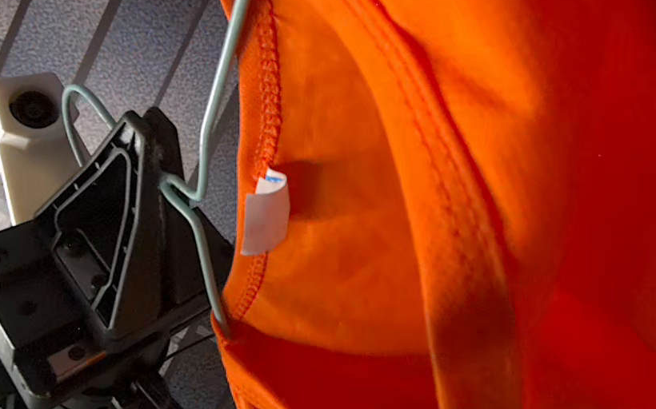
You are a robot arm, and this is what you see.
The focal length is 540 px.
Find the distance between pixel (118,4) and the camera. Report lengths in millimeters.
649 mm
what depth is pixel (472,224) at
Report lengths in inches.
3.6 in
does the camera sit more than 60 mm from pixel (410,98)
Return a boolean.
true
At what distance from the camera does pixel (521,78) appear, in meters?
0.082 m
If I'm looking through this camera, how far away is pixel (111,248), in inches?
9.1 in
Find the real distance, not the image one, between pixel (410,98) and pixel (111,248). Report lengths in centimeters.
17.7 cm
